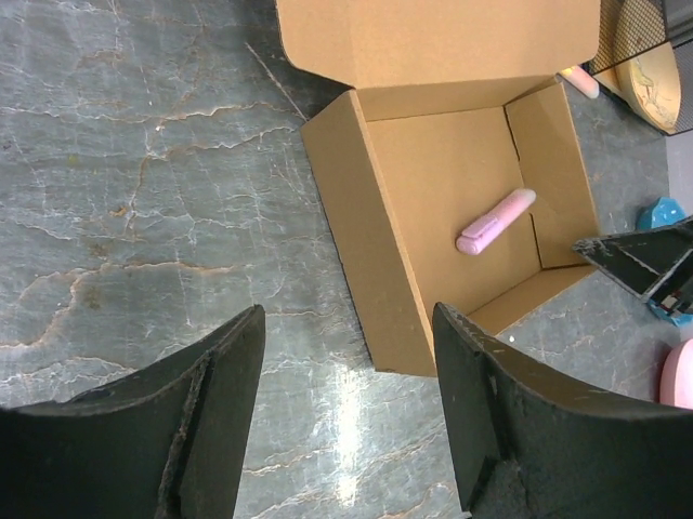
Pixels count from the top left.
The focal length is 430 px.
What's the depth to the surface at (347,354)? 29.6 centimetres
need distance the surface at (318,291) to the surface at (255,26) 18.2 centimetres
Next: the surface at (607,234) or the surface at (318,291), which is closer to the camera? the surface at (318,291)
